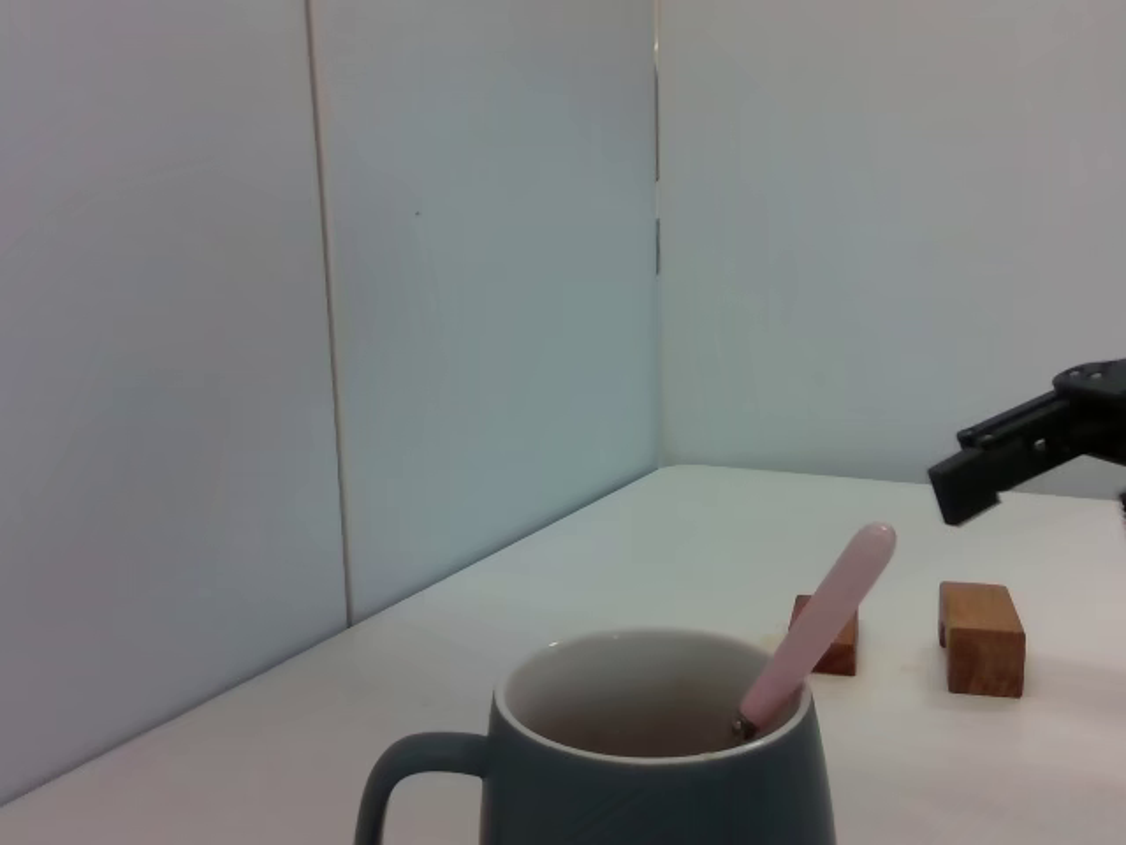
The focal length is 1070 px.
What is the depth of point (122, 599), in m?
0.43
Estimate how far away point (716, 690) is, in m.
0.29
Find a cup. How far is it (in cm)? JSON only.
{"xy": [657, 778], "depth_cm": 23.1}
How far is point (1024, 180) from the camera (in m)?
0.73
